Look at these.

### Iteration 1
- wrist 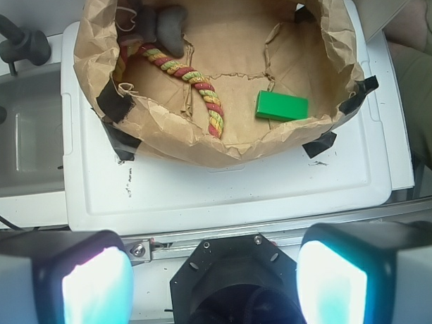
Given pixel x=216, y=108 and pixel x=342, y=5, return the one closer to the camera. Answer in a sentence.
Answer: Comparing how far pixel x=216, y=108 and pixel x=342, y=5 are from the camera, the nearer is pixel x=342, y=5.
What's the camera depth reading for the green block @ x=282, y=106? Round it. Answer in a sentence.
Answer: From the viewpoint of this photo, the green block @ x=282, y=106 is 28 cm away.

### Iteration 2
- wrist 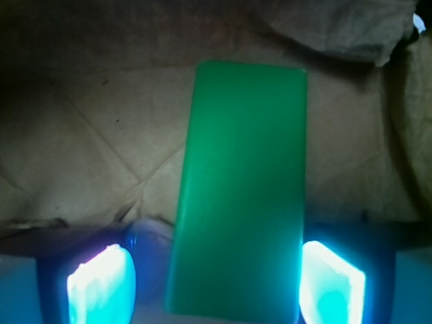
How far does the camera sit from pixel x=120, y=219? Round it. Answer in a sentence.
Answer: The scene depth at pixel x=120, y=219 is 7 cm.
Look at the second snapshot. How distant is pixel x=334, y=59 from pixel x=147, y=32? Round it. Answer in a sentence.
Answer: The straight-line distance between pixel x=147, y=32 and pixel x=334, y=59 is 6 cm.
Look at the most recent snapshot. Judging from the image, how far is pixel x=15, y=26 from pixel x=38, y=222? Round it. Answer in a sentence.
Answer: The actual distance between pixel x=15, y=26 and pixel x=38, y=222 is close to 6 cm.
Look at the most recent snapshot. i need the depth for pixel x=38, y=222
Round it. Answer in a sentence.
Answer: The camera sees pixel x=38, y=222 at a depth of 6 cm.
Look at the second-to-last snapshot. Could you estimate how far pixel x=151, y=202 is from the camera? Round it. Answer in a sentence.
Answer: In camera coordinates, pixel x=151, y=202 has a depth of 29 cm.
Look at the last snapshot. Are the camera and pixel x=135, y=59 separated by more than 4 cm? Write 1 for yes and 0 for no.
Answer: 1
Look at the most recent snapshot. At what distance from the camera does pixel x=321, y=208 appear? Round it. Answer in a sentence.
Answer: The estimated depth of pixel x=321, y=208 from the camera is 7 cm.
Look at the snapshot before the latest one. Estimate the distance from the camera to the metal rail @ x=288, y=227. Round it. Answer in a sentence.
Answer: The metal rail @ x=288, y=227 lies at roughly 28 cm from the camera.
